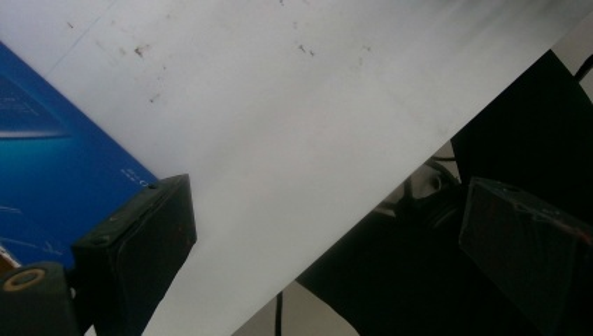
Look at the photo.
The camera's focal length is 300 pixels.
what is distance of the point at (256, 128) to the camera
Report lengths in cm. Around 31.9 cm.
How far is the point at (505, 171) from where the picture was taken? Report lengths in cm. I'd estimate 49.2 cm.
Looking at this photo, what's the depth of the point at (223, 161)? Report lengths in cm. 32.4 cm from the camera.
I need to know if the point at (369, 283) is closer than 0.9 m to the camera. Yes
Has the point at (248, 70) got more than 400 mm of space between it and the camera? No
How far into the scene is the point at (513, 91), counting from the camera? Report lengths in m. Roughly 0.471 m from the viewpoint.
